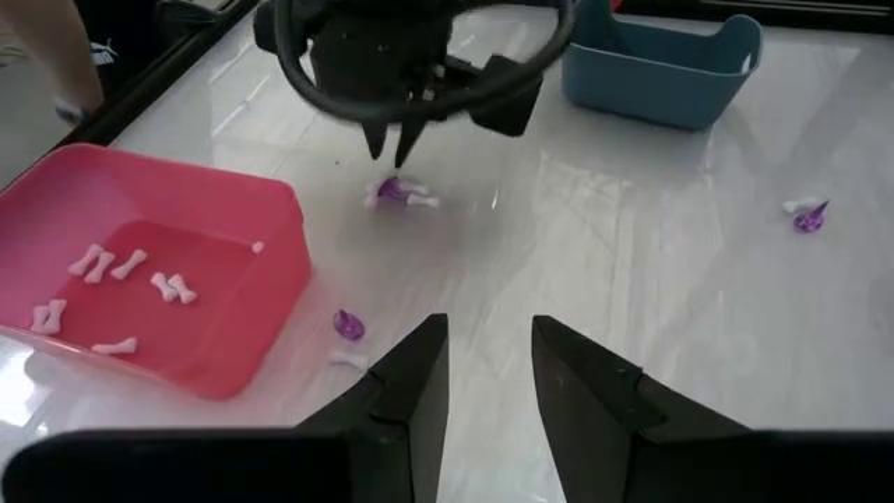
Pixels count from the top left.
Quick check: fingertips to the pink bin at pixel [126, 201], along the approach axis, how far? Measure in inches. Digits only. 9.0
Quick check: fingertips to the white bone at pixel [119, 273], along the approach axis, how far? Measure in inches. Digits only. 7.5
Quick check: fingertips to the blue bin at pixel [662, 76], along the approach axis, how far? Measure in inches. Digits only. 11.1
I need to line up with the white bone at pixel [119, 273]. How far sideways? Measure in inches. left: 9.4
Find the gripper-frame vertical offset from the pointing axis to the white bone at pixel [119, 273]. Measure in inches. down: 2.4
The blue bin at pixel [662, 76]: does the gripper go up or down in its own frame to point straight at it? up
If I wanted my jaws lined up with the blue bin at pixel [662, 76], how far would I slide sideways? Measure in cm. right: 15.4
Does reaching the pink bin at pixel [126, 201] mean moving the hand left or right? left
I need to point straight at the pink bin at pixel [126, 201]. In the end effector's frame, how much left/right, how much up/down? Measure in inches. left: 9.9, then down: 0.8
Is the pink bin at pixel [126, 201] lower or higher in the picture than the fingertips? higher
